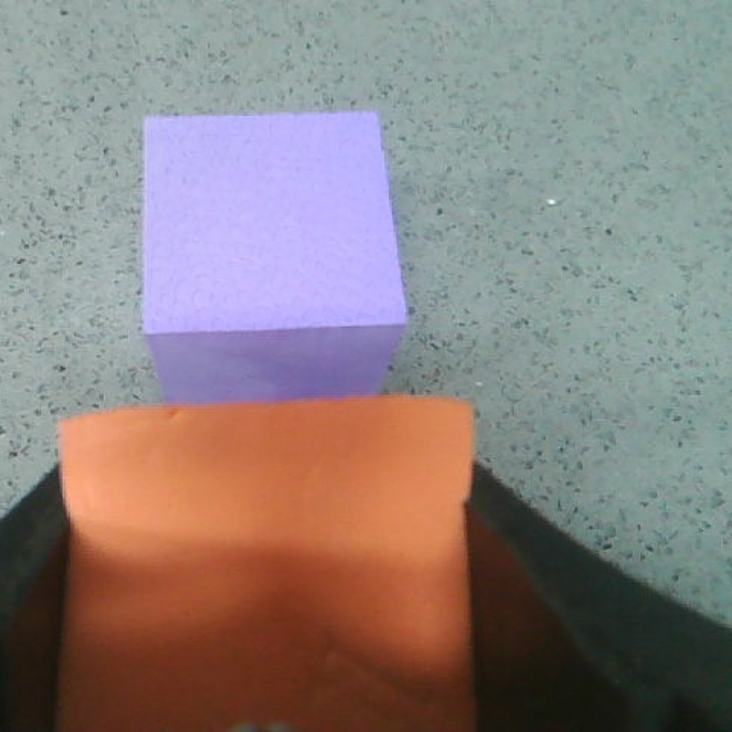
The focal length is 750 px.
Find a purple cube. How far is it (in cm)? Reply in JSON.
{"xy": [273, 290], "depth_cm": 17.2}
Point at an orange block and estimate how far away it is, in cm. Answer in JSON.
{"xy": [270, 557], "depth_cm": 9.5}
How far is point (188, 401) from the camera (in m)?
0.219
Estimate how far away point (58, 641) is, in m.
0.092
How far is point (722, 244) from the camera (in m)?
0.249
